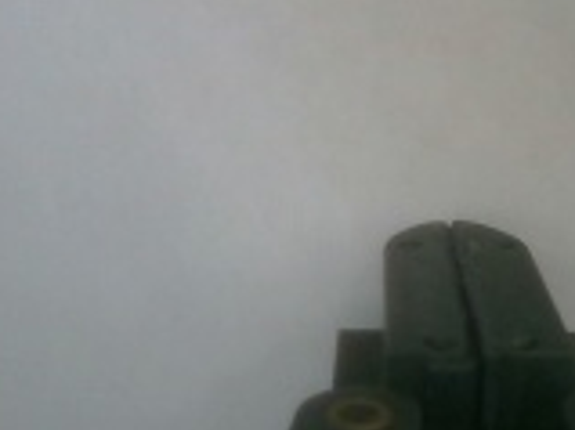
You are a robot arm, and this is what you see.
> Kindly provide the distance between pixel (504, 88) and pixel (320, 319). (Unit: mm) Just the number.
45
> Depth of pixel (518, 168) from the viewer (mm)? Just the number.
114
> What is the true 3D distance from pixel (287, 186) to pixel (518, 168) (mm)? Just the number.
35
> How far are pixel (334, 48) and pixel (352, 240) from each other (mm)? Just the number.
31
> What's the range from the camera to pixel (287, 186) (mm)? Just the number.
119
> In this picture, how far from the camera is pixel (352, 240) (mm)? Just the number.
116
